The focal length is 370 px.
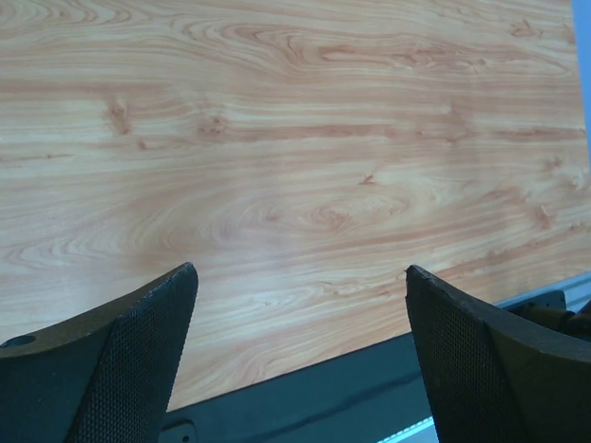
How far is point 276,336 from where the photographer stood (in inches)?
15.87

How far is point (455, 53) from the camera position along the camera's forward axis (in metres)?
0.538

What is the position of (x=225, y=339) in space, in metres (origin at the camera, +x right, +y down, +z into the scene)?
(-0.072, 0.121, 0.380)

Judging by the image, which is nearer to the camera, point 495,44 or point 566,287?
point 495,44

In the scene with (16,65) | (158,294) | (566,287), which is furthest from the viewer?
(566,287)

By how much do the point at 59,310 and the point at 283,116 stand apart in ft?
0.953

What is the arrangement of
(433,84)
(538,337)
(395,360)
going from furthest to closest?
(433,84) > (395,360) > (538,337)

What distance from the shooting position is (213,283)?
37.8 cm

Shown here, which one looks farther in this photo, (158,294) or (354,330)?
(354,330)

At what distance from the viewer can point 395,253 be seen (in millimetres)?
476

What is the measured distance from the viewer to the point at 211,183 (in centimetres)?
38.1

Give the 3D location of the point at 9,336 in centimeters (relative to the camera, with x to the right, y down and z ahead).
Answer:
(-23.6, 9.5, 30.6)

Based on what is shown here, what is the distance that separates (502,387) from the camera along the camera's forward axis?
0.076 metres

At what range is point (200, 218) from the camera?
37.5 cm

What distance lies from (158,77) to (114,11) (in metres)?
0.068

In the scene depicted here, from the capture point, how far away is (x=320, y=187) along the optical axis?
43.4 centimetres

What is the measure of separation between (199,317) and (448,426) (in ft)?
0.997

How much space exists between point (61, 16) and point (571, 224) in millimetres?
788

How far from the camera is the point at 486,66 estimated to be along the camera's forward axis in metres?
0.564

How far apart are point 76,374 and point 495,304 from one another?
60.1cm

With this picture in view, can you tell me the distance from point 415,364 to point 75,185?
0.442 meters

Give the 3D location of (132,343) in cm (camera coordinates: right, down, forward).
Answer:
(-4.1, 3.1, 9.3)

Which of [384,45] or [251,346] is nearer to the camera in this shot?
[251,346]
